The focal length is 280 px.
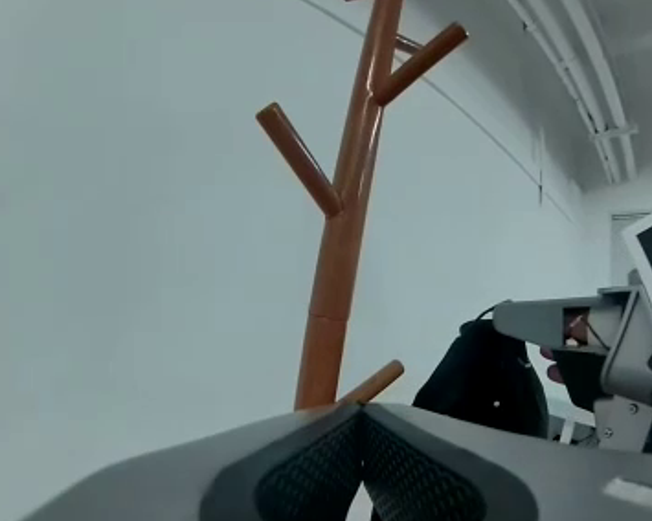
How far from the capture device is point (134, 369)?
516 millimetres

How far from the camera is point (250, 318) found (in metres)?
0.64

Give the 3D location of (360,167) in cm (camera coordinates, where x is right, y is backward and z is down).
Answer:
(2.7, -21.2, -7.3)

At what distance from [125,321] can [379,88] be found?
2.008 feet

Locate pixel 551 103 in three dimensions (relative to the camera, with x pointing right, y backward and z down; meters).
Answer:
(2.008, -1.853, -1.474)

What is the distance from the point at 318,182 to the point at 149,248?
0.50 meters

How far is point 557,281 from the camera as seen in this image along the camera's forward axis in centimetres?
164.1

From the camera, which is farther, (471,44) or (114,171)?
(471,44)

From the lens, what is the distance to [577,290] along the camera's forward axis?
6.411 feet

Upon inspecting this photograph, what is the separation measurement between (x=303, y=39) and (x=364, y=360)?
3.228 ft

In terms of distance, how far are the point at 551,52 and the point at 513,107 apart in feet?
1.36

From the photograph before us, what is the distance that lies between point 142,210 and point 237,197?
0.21m

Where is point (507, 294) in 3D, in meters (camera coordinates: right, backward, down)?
(0.921, -1.224, 0.171)

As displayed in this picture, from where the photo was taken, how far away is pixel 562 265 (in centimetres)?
170.6

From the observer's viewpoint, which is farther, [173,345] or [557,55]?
[557,55]

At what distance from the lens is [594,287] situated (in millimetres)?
1897

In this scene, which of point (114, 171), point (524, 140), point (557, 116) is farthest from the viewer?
point (557, 116)

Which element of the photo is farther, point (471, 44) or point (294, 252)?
point (471, 44)

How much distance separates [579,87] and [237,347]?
2220mm

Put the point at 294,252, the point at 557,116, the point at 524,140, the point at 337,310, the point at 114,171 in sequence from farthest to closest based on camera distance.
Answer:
1. the point at 557,116
2. the point at 524,140
3. the point at 294,252
4. the point at 114,171
5. the point at 337,310

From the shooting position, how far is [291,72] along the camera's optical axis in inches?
27.41

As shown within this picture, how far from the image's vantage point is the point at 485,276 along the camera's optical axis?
1120 mm

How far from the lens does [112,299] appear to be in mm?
503
